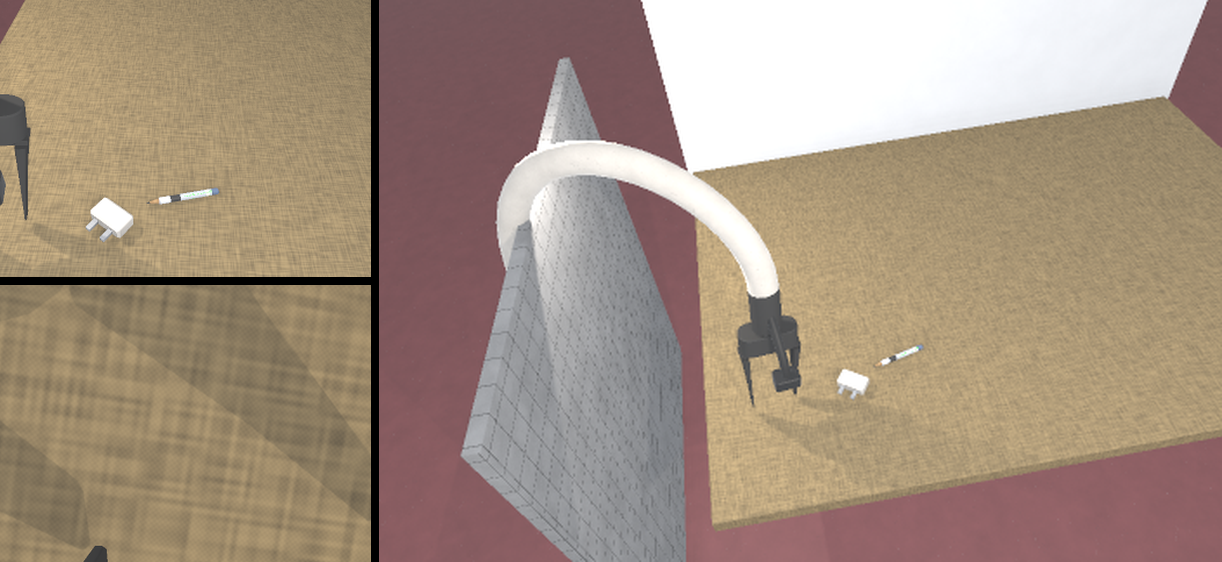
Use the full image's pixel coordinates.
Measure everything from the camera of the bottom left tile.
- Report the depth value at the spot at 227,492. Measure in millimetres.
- ~105 mm
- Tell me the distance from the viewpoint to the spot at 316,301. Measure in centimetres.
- ~10.2 cm
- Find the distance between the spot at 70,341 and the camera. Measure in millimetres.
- ~102 mm
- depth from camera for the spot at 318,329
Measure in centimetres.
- ~10.3 cm
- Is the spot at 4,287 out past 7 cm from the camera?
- yes
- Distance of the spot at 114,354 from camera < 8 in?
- yes
